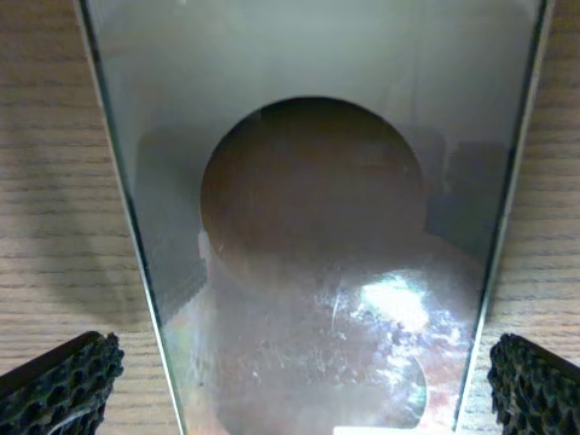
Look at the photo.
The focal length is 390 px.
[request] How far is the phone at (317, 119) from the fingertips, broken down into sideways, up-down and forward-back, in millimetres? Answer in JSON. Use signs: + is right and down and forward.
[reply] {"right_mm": 3, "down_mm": -55, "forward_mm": 9}
